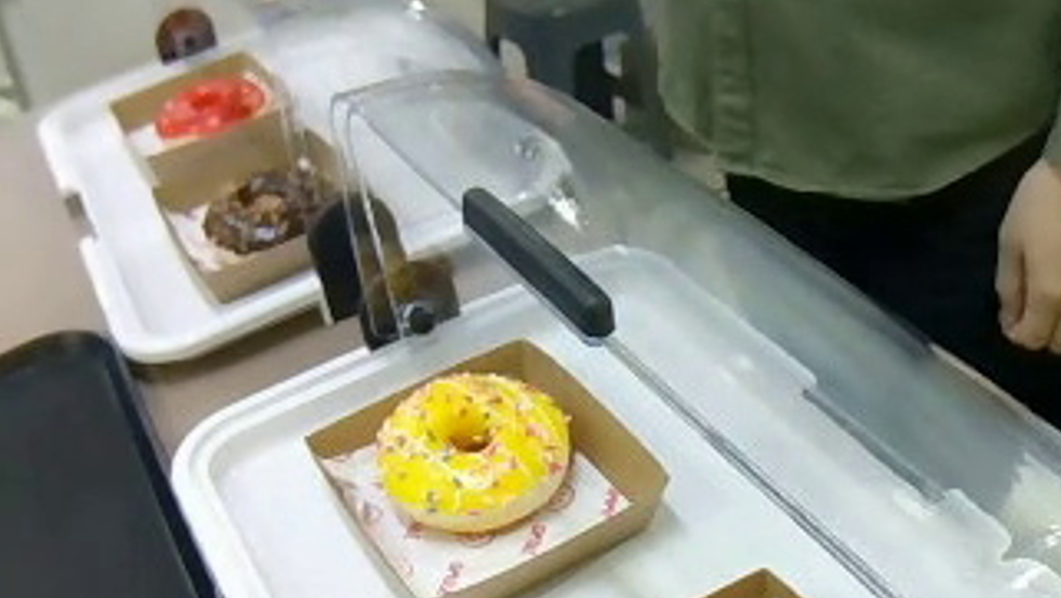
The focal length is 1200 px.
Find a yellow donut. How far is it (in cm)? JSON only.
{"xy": [477, 447], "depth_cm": 57.9}
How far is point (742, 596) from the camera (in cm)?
49.2
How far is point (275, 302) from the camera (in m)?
0.69
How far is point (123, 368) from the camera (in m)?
0.67
